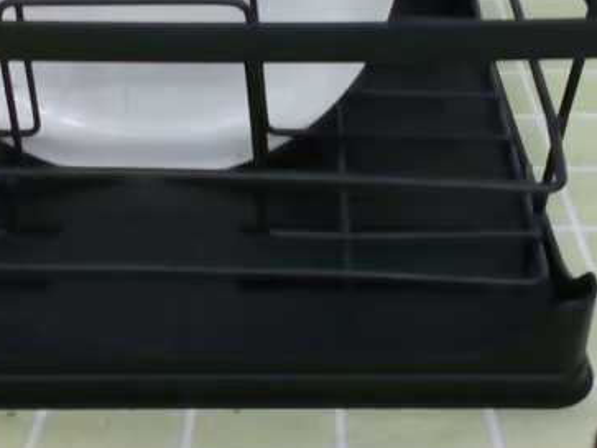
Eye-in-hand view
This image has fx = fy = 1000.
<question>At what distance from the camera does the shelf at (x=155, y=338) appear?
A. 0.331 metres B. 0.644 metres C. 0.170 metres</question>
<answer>A</answer>
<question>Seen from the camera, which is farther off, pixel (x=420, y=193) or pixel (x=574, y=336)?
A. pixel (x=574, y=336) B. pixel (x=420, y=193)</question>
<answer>B</answer>
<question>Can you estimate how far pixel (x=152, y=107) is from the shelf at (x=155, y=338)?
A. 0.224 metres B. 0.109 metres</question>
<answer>B</answer>
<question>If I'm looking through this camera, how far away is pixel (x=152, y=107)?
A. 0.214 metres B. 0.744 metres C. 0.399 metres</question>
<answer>C</answer>
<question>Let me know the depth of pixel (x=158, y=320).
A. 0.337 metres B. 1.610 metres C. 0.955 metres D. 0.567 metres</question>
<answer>A</answer>
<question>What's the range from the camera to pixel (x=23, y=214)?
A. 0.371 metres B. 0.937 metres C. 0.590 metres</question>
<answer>A</answer>
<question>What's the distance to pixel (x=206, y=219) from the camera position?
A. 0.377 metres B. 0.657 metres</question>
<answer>A</answer>
